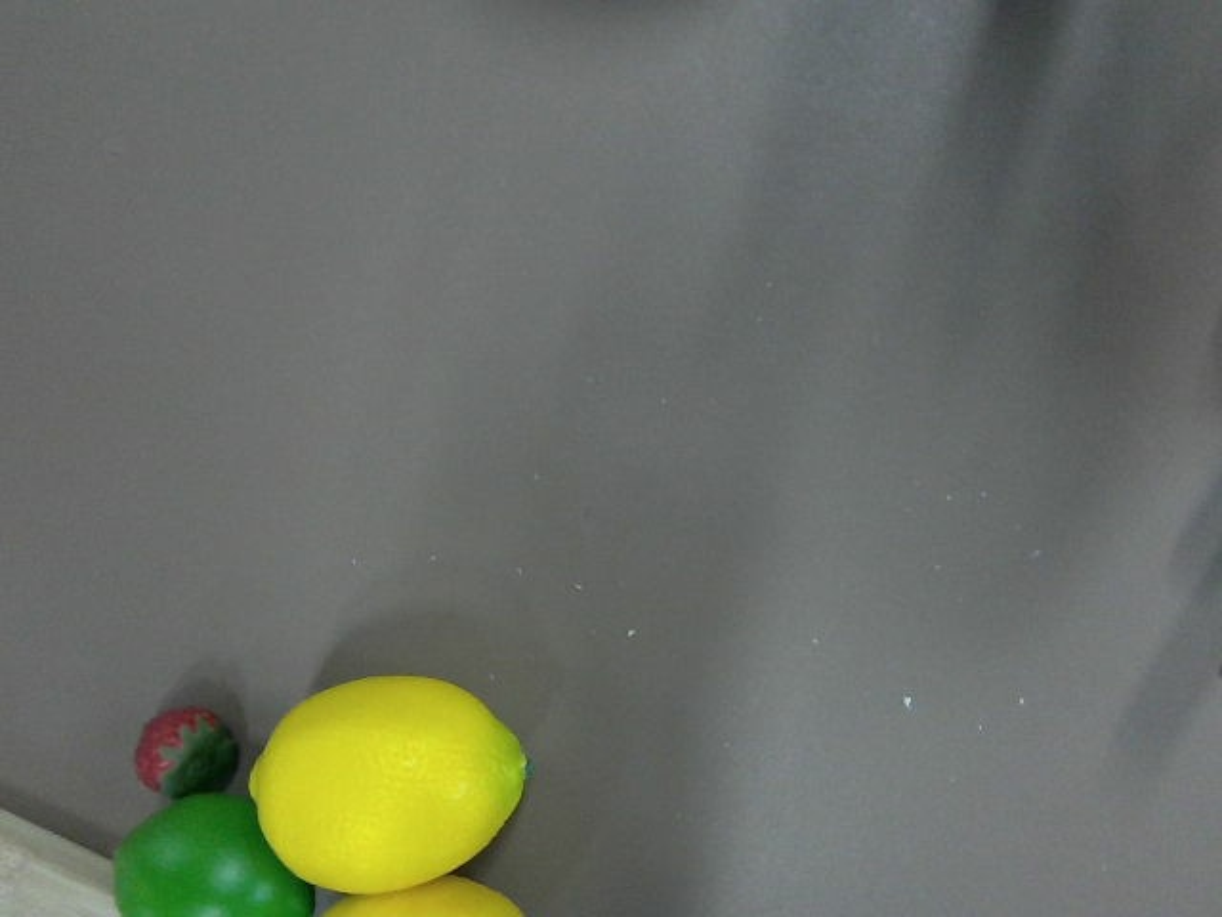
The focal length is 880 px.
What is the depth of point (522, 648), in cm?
32.2
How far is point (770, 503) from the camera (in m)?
0.31
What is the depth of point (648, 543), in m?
0.32
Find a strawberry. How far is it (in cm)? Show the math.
Pixel: (188, 749)
Endpoints: (177, 708), (192, 791)
Size in the image = √((192 − 177)² + (791 − 708)²) = 84 px
Actual size ≈ 3.0 cm
Distance from the camera = focal length × actual size / size in the image = 880 × 3.0 / 84 = 31.4 cm
